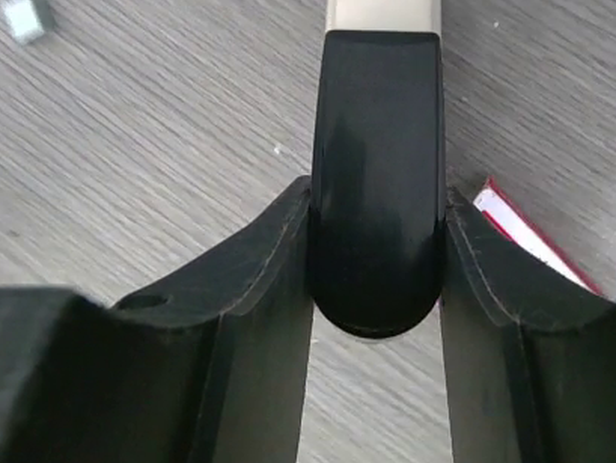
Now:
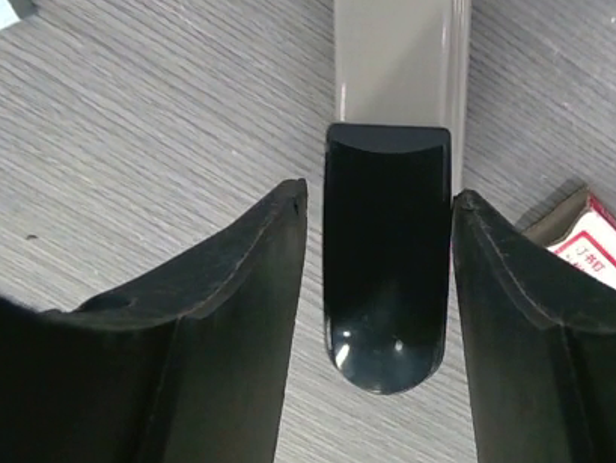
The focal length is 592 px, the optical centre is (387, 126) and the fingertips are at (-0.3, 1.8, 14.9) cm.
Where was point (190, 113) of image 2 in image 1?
[160, 113]
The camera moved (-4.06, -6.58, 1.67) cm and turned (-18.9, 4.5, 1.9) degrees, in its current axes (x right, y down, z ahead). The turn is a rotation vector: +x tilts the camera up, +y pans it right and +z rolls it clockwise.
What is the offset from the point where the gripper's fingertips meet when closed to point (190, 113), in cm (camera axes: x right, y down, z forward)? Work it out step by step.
Match in image 1: (160, 113)
Lens distortion: small
Without the rotation = (160, 113) rotated by (18.9, -4.5, -1.9) degrees = (84, -86)
Parallax in y = -86 - 113 = -199 px
Pixels from centre = -86 - 126 = -212 px
Depth = (focal length * move down - pixels from centre * move ahead) / parallax = (592 * (-6.58) - (-212) * 1.67) / (-199) = (-3895.36 - (-354.04)) / (-199) = -3541.32 / (-199) = 17.8 cm
Right of the camera = (x - centre x) * depth / focal length = (190 - 387) * 17.8 / 592 = -5.9 cm
Down from the camera = (y - centre y) * depth / focal length = (113 - 126) * 17.8 / 592 = -0.4 cm
From the fingertips = (right, down, depth) - fingertips = (-5.9, -0.4, 17.8) - (-0.3, 1.8, 14.9) = (-5.6, -2.2, 2.9) cm
Between the fingers? no
